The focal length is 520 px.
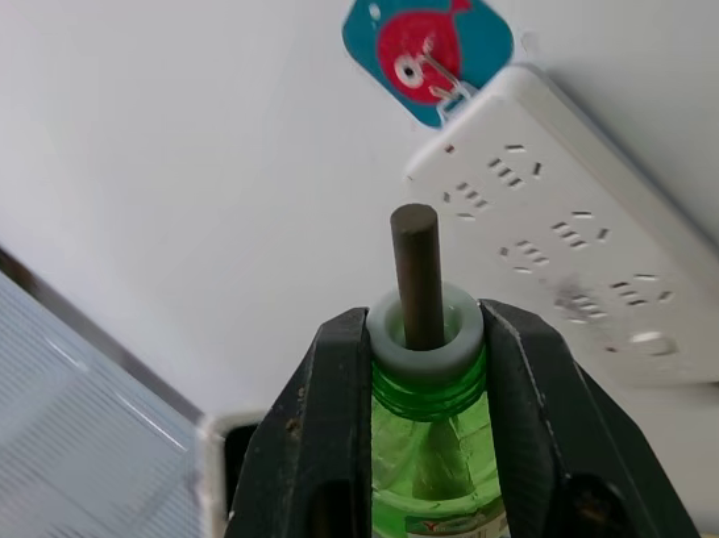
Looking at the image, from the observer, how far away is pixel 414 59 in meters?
0.226

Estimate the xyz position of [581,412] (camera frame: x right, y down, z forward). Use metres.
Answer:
(0.029, 0.019, 0.065)

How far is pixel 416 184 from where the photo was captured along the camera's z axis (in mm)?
243

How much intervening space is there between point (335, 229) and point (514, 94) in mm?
189

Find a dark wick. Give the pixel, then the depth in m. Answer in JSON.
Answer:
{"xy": [416, 270], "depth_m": 0.083}

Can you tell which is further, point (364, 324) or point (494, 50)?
point (494, 50)

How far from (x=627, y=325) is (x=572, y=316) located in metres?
0.025

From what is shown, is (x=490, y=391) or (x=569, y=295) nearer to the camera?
(x=490, y=391)

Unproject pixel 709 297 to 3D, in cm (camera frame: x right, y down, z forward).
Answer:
(14.3, 1.2, 20.3)

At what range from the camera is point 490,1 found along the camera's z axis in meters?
0.195

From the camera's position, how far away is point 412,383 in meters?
0.086

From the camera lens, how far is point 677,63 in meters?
0.175

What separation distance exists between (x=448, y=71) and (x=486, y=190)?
0.054m

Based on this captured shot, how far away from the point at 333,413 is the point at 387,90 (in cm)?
20.7

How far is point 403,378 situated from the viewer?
86 millimetres

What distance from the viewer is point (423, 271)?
3.26 inches

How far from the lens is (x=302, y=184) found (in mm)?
343
